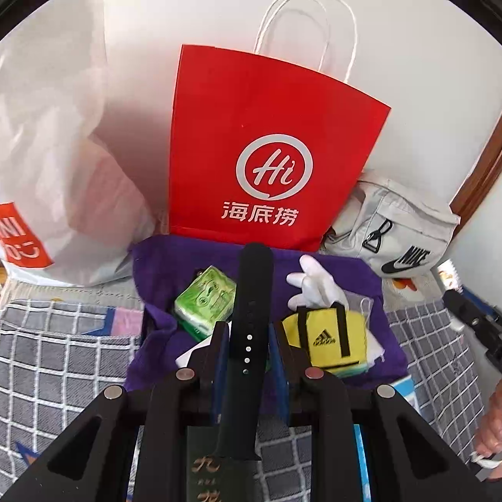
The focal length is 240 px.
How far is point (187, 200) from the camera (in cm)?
26.6
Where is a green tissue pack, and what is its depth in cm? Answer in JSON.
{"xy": [205, 301], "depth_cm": 25.9}
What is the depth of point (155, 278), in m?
0.263
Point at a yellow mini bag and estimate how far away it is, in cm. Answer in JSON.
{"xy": [324, 336], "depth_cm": 26.2}
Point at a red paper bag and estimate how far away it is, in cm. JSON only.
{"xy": [271, 154], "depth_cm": 22.6}
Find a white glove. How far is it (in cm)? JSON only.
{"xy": [313, 285], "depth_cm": 28.2}
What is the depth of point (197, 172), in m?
0.237
